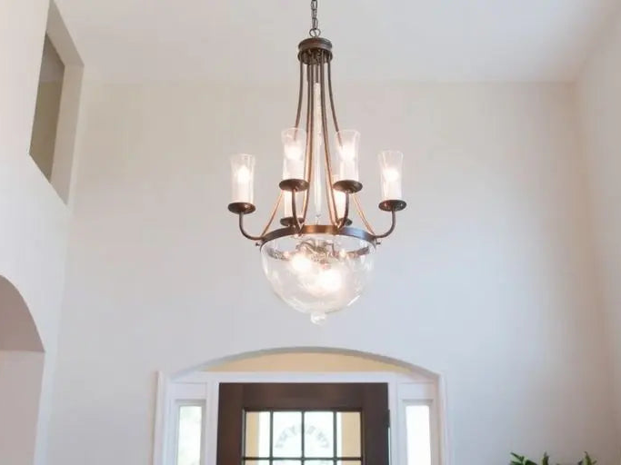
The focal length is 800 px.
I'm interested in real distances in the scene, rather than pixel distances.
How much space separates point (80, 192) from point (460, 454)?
311 cm

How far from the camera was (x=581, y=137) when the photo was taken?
5.73 metres

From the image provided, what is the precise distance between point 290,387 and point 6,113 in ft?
8.51

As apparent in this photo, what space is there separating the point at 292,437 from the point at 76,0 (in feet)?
10.4

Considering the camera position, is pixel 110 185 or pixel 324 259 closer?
pixel 324 259

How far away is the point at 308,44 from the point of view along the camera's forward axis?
9.88 feet

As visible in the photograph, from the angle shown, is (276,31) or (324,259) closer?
(324,259)

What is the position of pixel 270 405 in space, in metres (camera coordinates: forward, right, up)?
(5.44, -0.27, -1.17)

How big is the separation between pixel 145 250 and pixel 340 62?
1890 millimetres

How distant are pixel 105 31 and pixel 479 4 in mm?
2430

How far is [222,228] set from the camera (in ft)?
18.1

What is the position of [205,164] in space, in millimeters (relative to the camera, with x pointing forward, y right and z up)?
(5704, -745, 482)

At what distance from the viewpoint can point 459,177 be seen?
5.66m

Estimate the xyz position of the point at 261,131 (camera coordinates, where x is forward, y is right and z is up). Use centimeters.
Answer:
(578, -35, 73)

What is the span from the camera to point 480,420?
5104 mm

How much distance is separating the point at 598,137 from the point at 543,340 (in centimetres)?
143

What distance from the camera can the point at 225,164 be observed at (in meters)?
5.71

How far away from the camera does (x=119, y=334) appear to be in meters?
5.29

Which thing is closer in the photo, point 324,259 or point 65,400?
point 324,259

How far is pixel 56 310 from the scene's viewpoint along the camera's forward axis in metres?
5.22

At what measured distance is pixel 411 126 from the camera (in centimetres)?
580
